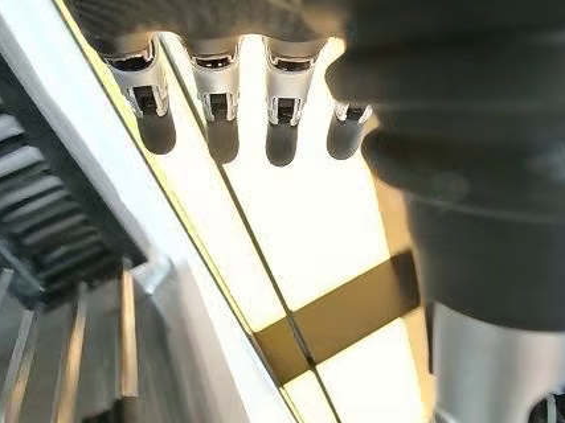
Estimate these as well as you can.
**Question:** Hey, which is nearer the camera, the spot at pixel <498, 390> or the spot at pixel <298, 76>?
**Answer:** The spot at pixel <498, 390> is nearer the lens.

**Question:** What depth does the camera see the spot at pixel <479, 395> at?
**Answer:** Looks like 0.085m.

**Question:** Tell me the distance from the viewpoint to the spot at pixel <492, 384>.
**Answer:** 0.082m from the camera.

